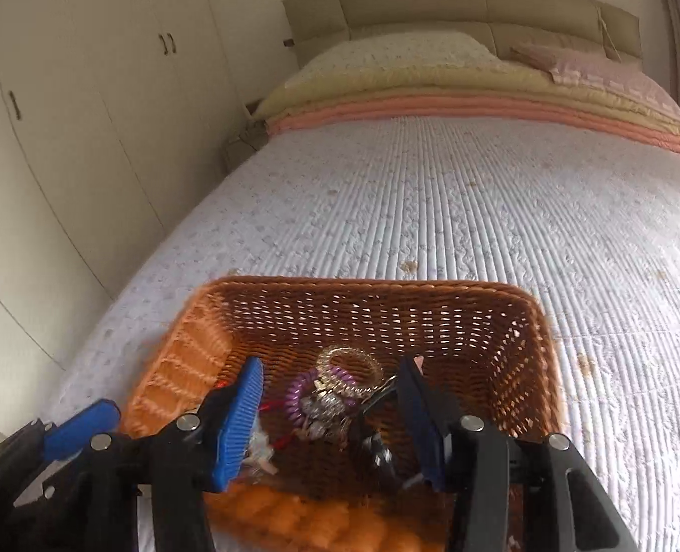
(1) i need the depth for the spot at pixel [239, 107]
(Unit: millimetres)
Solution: 1657
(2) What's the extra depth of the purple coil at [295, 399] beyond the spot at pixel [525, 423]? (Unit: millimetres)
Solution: 59
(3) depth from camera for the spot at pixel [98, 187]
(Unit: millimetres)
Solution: 866
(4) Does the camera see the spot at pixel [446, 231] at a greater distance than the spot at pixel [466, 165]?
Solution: no
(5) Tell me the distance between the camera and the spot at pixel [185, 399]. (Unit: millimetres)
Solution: 221
